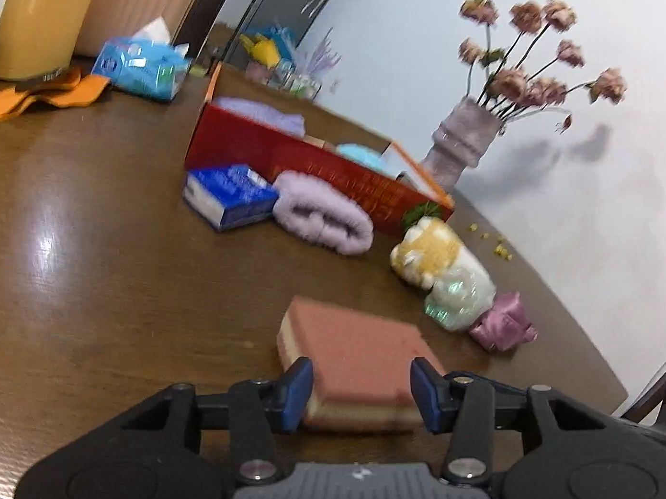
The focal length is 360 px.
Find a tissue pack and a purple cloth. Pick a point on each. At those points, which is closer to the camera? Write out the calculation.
Tissue pack: pixel (231, 196), depth ~ 25.7 cm
Purple cloth: pixel (310, 209), depth ~ 31.0 cm
Compare the depths: 25.7 < 31.0
Closer: tissue pack
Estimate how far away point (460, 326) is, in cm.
33.4
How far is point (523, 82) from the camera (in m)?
0.56
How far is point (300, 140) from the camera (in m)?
0.32
